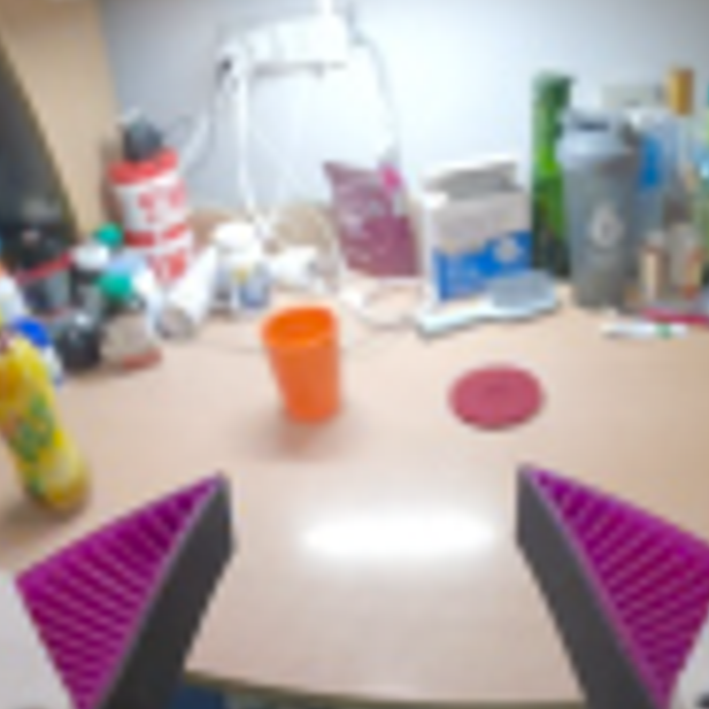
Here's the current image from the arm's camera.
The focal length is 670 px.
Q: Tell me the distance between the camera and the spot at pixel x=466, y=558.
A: Roughly 495 mm
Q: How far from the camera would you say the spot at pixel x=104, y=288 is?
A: Roughly 717 mm
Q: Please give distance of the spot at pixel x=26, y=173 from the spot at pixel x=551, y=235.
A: Roughly 891 mm
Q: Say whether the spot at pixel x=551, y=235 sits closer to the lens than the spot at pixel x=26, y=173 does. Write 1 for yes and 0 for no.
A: 1
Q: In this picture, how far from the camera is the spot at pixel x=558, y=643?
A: Roughly 415 mm
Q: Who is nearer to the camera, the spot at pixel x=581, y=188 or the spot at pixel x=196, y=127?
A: The spot at pixel x=581, y=188
